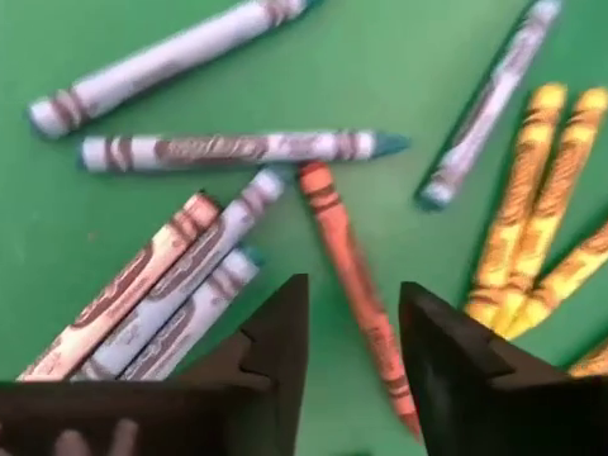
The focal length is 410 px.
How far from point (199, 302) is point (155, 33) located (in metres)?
0.075

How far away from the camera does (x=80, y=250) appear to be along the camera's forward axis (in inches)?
4.33

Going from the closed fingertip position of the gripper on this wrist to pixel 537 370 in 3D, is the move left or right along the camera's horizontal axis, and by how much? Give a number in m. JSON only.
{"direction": "right", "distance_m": 0.025}

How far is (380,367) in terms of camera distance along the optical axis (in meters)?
0.124

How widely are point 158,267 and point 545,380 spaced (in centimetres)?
8.8

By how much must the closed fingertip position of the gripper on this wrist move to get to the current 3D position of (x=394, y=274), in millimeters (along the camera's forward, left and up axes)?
(21, -16, 4)

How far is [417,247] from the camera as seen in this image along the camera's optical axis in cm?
13.2

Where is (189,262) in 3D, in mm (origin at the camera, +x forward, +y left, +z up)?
(108, 30, -9)

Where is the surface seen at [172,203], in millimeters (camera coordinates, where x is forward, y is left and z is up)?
(115, 36, 7)

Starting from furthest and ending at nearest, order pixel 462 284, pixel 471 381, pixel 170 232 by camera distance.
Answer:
pixel 462 284
pixel 170 232
pixel 471 381

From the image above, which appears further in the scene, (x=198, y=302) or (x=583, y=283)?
(x=583, y=283)

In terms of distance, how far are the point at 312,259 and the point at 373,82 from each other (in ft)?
0.189

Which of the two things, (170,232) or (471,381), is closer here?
(471,381)

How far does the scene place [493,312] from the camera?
0.129m

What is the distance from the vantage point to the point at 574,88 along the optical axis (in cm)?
14.4

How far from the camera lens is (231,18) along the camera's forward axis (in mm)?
111

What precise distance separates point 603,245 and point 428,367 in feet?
0.317

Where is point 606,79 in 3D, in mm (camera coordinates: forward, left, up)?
(148, -110, 54)

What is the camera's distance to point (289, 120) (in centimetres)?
12.2

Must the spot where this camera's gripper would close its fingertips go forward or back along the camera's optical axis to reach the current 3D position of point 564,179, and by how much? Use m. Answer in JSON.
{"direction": "forward", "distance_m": 0.025}

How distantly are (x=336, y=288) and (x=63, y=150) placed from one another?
0.085m

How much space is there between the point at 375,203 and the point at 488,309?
4.9cm

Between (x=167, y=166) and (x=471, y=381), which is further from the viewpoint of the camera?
(x=167, y=166)

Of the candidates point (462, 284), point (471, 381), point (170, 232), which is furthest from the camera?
point (462, 284)

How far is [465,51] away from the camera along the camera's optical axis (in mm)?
134

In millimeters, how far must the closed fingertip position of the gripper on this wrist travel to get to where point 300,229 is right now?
27

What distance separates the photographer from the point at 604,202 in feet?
0.491
